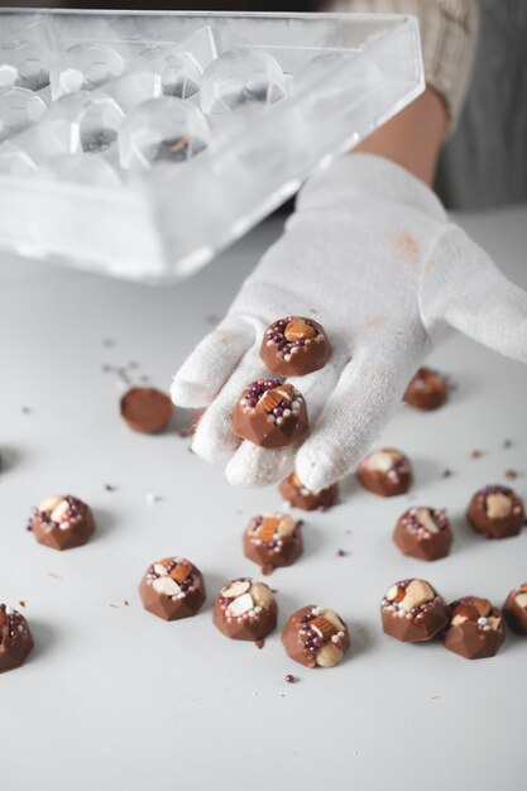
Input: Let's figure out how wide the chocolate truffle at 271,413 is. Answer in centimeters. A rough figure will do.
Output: approx. 3 centimeters
